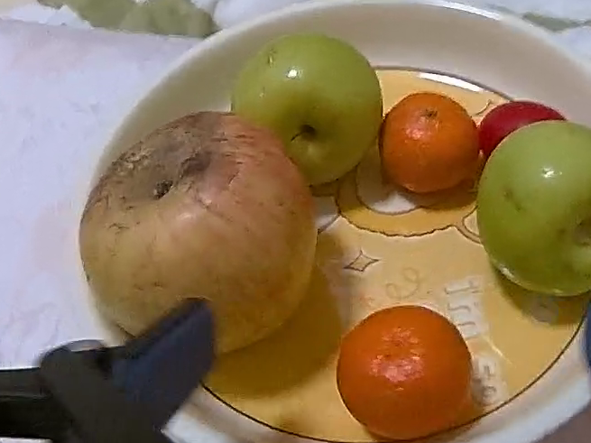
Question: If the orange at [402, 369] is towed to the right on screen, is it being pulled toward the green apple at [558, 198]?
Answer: yes

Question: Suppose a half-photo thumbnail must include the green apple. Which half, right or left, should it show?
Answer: right

